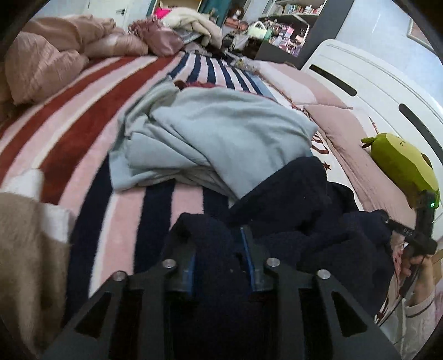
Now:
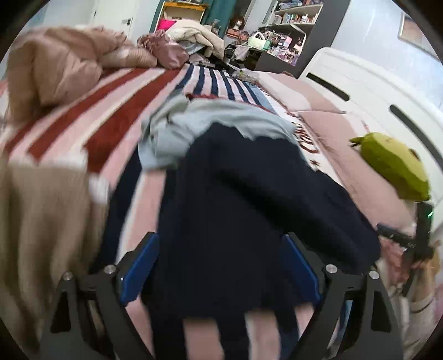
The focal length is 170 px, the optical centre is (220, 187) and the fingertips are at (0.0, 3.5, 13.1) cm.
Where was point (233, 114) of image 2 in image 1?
[236, 107]
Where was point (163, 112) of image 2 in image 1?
[142, 105]
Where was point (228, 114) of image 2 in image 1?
[229, 106]
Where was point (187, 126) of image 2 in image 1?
[171, 123]
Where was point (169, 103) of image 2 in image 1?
[152, 93]
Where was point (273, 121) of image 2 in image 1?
[289, 118]
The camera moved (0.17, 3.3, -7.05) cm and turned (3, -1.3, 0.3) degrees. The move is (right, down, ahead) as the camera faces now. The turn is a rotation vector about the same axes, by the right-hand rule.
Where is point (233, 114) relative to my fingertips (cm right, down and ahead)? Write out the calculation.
Match in image 1: (236, 107)
Lens distortion: small
Corrected for the turn = (236, 107) rotated by (-3, 1.3, -0.3) degrees = (239, 117)
Parallax in x = 239 - 233 = 6 px, too small to triangulate
Depth ≈ 30.3 cm
Right of the camera ≈ 2.5 cm
Down from the camera ≈ -13.9 cm
From the fingertips = (right, down, depth) - fingertips = (2.5, -13.9, 30.3) - (0.0, 3.5, 13.1) = (2.5, -17.4, 17.2) cm
Would the fingertips close on that exact spot? no
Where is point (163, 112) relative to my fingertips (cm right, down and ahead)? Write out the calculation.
Match in image 1: (142, 105)
Lens distortion: too large to triangulate
Depth ≈ 27.4 cm
Right of the camera ≈ -10.5 cm
Down from the camera ≈ -13.5 cm
From the fingertips = (right, down, depth) - fingertips = (-10.5, -13.5, 27.4) - (0.0, 3.5, 13.1) = (-10.5, -17.0, 14.3) cm
Would the fingertips close on that exact spot? no
